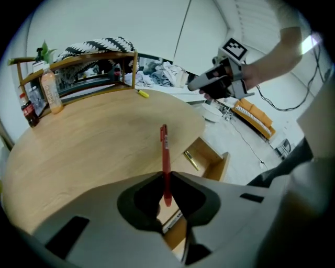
So is the spot at column 116, row 108 further from the camera than 12 centimetres, would you say?
yep
If you stretched a string from the spot at column 218, row 157 straight to the open drawer located at column 222, row 165, how long would it be?
4.7 centimetres
Please tell me whether the open drawer located at column 222, row 165 or the spot at column 218, row 157 is farther from the camera.
the spot at column 218, row 157
